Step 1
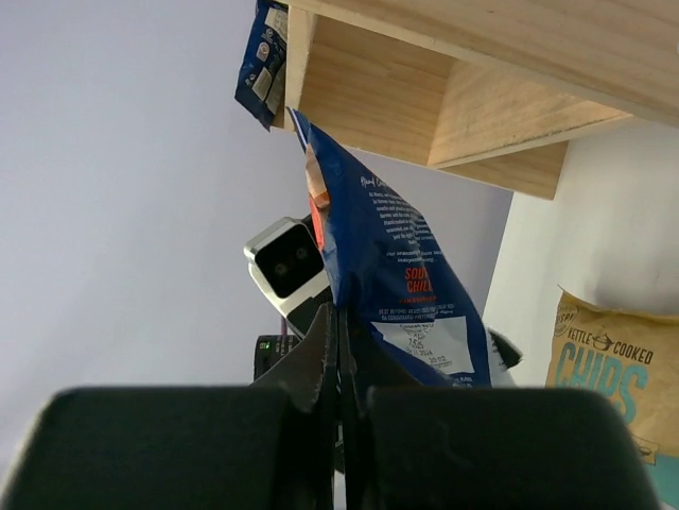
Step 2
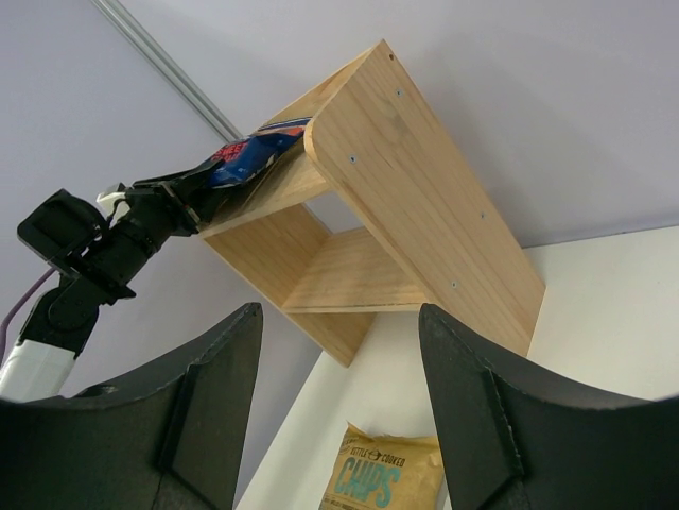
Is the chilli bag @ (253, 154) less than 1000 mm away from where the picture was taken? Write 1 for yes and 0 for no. 1
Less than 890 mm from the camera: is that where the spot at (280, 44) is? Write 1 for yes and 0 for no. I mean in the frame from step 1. 1
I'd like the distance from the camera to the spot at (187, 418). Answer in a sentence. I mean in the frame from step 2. By my estimate, the spot at (187, 418) is 80 mm from the camera.
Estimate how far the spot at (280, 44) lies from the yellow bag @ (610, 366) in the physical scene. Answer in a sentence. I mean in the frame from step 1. The Euclidean distance from the yellow bag @ (610, 366) to the spot at (280, 44) measures 480 mm.
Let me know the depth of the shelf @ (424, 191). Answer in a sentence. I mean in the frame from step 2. From where the picture was taken, the shelf @ (424, 191) is about 517 mm away.
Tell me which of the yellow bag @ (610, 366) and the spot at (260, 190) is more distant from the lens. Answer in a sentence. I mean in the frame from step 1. Depth comparison of the yellow bag @ (610, 366) and the spot at (260, 190): the farther is the spot at (260, 190).
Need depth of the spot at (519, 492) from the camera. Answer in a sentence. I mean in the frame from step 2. In camera coordinates, the spot at (519, 492) has a depth of 69 mm.
